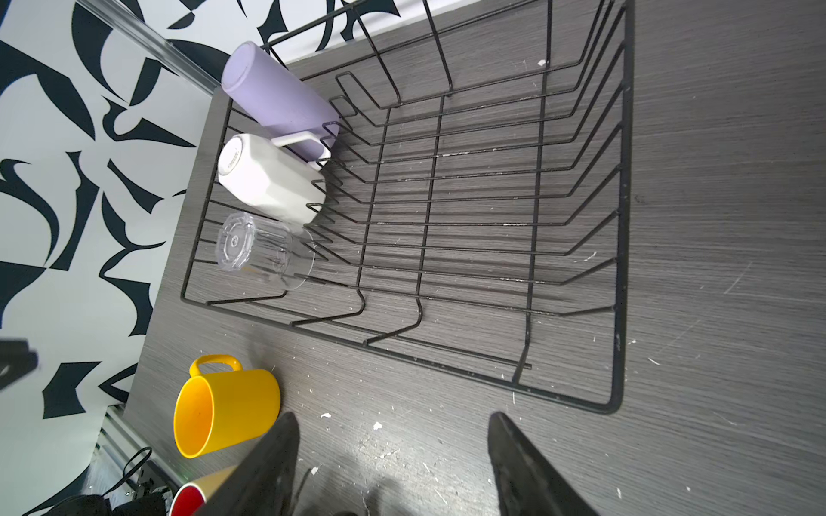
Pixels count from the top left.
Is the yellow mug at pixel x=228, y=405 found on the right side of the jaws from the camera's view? Nope.
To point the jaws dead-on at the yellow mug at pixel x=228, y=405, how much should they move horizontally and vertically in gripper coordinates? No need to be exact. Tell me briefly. Go 19 centimeters left and 19 centimeters down.
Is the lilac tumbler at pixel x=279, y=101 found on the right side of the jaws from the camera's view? Nope.
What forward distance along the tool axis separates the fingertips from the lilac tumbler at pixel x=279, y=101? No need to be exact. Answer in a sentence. In the pointing direction, the distance still to close between the jaws and the lilac tumbler at pixel x=279, y=101 is 31 centimeters.
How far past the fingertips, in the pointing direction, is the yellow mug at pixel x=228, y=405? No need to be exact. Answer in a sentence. Ignoring sideways offset, the yellow mug at pixel x=228, y=405 is ahead of the fingertips along the tool axis by 16 centimeters.
